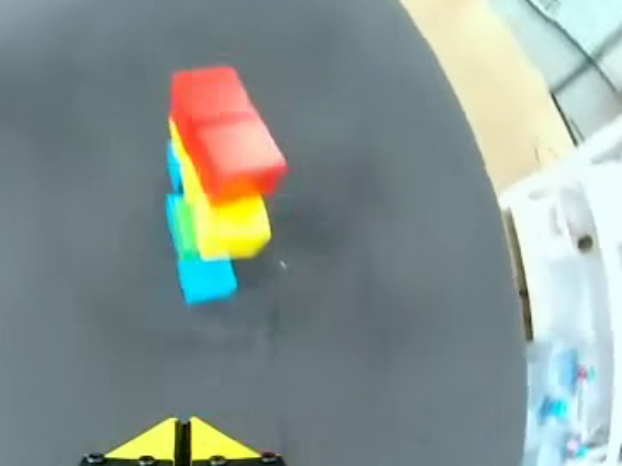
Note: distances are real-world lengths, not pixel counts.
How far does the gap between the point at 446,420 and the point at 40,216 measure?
14.61 inches

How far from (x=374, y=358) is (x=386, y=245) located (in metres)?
0.093

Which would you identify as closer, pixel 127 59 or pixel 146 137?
pixel 146 137

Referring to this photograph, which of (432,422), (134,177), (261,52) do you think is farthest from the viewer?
(261,52)

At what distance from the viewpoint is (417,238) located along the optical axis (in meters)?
0.321

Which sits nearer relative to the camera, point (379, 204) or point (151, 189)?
point (151, 189)

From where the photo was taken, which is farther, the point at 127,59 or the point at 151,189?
the point at 127,59

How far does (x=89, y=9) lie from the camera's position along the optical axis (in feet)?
0.968

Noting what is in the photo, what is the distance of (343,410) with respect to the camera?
244mm

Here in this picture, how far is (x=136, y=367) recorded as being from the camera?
201 mm

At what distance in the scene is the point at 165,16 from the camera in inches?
12.60

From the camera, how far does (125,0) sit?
1.031 ft

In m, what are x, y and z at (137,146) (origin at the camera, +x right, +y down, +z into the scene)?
(-0.129, -0.072, 0.255)

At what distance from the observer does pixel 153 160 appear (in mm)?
255

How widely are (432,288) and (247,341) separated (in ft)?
0.566

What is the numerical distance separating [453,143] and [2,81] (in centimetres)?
47.4

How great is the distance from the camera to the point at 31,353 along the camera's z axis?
175mm

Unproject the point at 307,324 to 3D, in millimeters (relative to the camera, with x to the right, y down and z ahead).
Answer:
(-1, 65, 255)

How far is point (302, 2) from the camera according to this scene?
1.317ft

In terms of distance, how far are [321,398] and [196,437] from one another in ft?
0.594

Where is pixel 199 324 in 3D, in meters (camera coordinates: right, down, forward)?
(-0.073, 0.061, 0.226)

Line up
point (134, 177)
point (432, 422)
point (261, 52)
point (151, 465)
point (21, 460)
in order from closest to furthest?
point (151, 465) < point (21, 460) < point (134, 177) < point (432, 422) < point (261, 52)

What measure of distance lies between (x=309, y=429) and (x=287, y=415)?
2.1 cm
